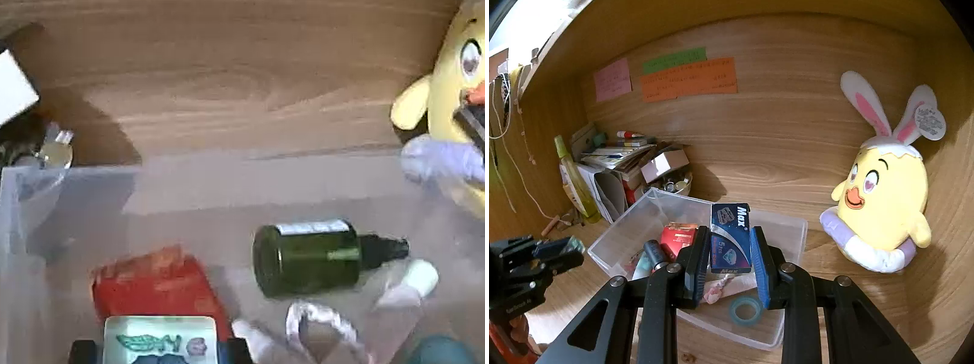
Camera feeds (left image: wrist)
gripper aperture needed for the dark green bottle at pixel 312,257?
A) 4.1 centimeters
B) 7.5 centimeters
A
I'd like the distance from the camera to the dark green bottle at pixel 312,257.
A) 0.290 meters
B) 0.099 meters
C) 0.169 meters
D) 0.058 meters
A
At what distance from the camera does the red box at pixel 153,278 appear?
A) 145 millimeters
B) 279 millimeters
B
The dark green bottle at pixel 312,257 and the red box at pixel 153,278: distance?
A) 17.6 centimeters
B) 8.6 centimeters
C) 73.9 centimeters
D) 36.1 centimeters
B
